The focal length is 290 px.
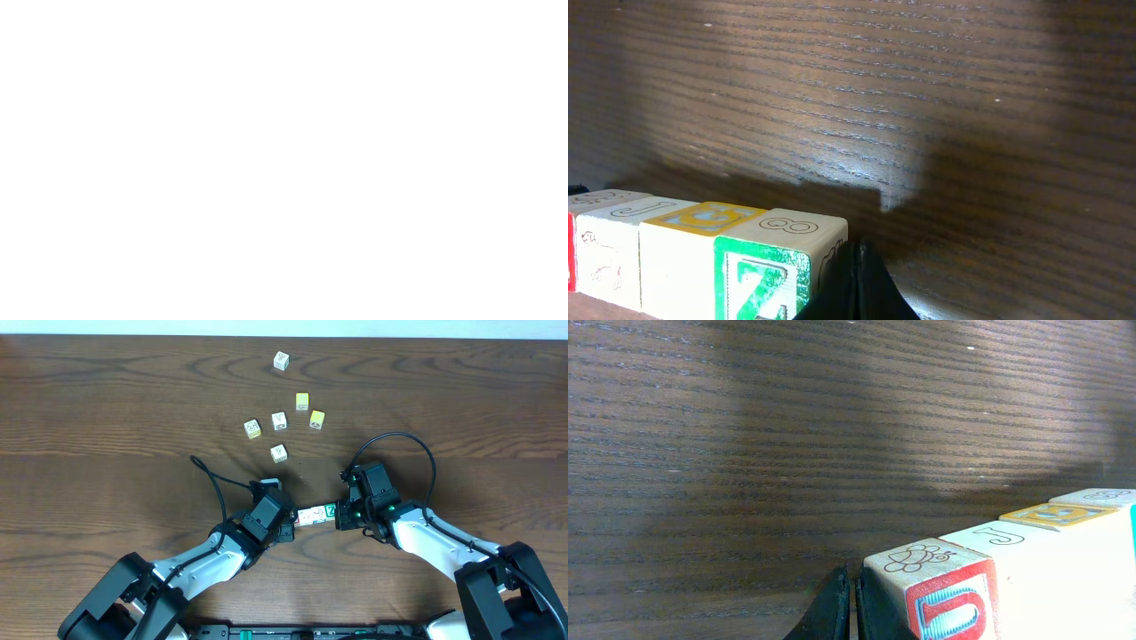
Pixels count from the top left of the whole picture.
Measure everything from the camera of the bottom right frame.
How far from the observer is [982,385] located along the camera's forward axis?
11.7cm

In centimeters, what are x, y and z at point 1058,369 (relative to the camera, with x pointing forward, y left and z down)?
(13.2, -9.5, -5.1)

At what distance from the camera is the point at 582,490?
0.07 meters

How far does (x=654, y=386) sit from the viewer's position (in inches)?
3.15

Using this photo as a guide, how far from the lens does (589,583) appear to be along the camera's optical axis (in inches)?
2.96

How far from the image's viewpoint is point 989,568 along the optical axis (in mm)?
83

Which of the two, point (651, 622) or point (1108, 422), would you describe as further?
point (1108, 422)

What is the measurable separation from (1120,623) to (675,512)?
0.16m

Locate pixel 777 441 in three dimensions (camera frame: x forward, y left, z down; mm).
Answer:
(91, 24, -12)

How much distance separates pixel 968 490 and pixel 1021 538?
2.7 centimetres

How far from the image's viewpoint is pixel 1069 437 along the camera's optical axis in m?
0.13

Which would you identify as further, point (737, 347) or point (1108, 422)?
point (1108, 422)

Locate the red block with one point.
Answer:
(950, 600)

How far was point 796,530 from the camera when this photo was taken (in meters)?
0.09

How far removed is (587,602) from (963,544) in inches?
4.33

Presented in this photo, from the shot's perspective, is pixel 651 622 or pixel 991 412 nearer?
pixel 651 622

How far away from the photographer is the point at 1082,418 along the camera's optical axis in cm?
13.7

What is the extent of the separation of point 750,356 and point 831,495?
50mm
